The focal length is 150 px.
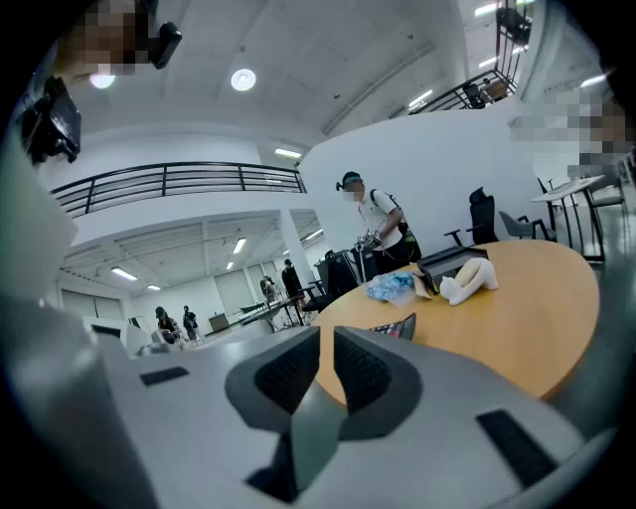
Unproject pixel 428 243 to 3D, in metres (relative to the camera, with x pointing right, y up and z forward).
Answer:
(1.640, 0.151, 2.006)

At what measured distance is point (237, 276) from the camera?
5.086m

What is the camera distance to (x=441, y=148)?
5.216 ft

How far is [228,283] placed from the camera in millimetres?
4818

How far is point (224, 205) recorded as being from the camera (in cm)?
220.0

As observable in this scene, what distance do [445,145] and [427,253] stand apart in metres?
1.664

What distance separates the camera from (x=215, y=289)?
4673 millimetres

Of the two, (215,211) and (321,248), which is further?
(321,248)

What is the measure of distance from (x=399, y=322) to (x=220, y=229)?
11.655 feet

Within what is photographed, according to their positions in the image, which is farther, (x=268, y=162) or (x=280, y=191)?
(x=268, y=162)

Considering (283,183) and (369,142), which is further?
(283,183)

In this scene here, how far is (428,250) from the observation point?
2022 millimetres

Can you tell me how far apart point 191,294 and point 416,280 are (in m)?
6.164

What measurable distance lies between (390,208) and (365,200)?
29.7 cm

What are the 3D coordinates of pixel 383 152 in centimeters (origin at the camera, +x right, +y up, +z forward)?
(105.8, 171.6, 218.5)

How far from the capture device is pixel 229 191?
2308 mm

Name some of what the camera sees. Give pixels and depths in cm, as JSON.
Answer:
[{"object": "calculator", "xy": [397, 325], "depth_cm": 30.8}]

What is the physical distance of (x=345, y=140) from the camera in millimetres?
2571
